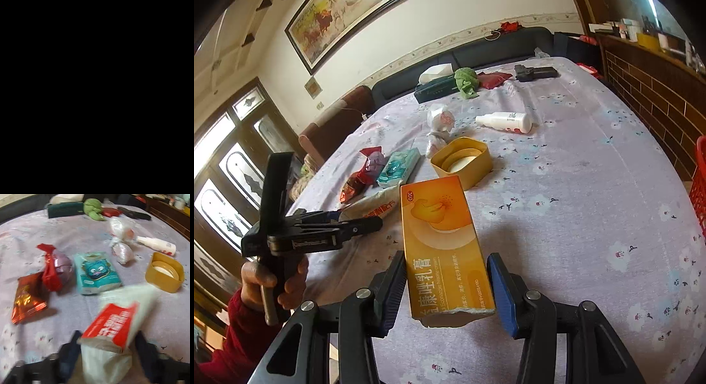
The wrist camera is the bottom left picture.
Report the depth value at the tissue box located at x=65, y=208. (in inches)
The depth is 14.9 in.

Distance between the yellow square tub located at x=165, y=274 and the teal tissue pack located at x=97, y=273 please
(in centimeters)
Estimated: 9.9 cm.

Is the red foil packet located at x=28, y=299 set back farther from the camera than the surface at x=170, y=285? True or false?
False.

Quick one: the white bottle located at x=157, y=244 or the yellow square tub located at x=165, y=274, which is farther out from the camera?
The farther one is the white bottle.

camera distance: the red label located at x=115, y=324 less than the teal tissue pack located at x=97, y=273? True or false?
True.

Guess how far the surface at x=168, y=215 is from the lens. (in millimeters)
It's roughly 762 mm from the lens.

